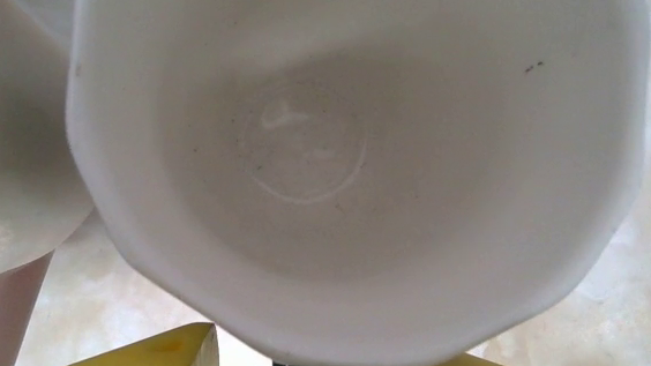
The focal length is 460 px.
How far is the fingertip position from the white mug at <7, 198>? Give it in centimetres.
6.1
